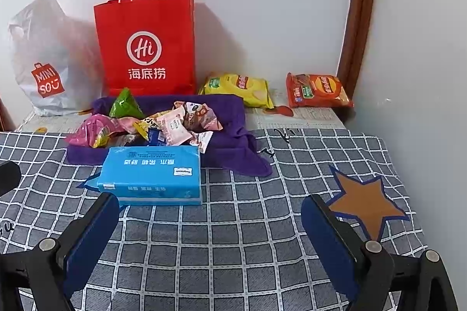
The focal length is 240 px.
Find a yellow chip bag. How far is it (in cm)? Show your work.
Location: (252, 89)
Edges: (205, 83), (269, 95)
Apparent span = sqrt((269 - 205)**2 + (95 - 83)**2) = 65 px
Actual span ~ 16.7 cm
Distance = focal length * actual span / apparent span = 240 * 16.7 / 65 = 61.7 cm
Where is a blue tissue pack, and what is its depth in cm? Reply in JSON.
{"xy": [140, 174], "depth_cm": 33.4}
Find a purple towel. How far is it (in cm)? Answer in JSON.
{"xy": [232, 148], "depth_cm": 41.0}
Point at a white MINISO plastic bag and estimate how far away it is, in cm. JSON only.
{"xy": [54, 55], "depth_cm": 45.8}
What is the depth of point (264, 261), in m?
0.276
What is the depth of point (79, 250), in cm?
6.7
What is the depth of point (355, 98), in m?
0.654
